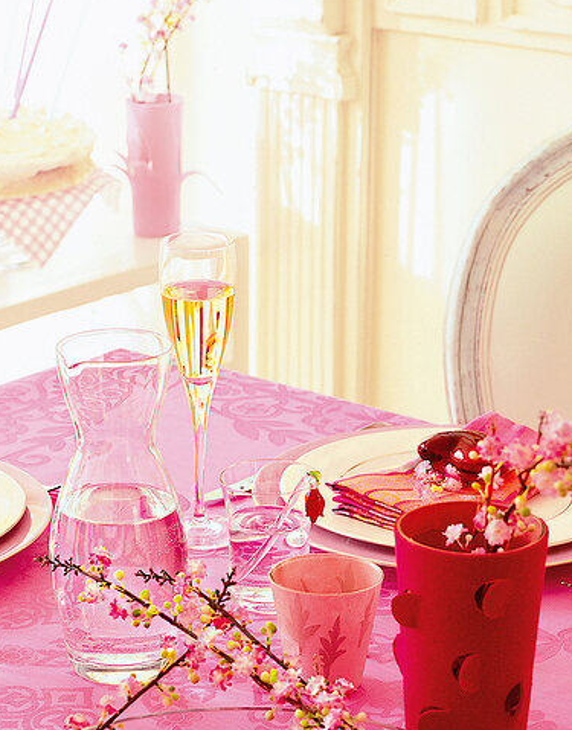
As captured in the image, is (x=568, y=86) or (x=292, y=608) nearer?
(x=292, y=608)

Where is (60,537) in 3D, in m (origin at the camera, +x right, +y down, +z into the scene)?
(-0.15, 0.11, 1.23)

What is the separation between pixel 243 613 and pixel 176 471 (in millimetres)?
296

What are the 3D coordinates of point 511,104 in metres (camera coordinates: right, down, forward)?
(0.34, -0.39, 2.87)

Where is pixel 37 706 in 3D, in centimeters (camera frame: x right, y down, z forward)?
(-16, 21, 119)

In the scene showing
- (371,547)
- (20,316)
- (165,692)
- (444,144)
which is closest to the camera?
(165,692)

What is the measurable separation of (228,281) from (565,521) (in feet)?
1.02

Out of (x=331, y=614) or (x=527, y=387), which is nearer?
(x=331, y=614)

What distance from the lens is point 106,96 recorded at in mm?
3305

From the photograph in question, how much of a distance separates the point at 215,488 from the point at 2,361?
2118mm

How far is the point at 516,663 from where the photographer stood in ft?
3.52

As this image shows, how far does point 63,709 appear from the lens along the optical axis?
1.18 meters

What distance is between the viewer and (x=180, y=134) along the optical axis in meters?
2.77

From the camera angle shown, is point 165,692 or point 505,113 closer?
point 165,692

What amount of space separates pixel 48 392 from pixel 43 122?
2.83 feet

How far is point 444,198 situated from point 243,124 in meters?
0.41

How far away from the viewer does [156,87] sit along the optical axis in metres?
3.04

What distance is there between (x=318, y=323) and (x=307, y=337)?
37 millimetres

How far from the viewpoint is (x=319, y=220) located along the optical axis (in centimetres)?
309

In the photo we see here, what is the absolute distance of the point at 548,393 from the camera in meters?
1.95

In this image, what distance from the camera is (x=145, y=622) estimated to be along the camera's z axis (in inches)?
40.3

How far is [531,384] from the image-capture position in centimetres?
195

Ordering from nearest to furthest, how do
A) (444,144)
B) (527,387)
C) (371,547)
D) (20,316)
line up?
1. (371,547)
2. (527,387)
3. (20,316)
4. (444,144)
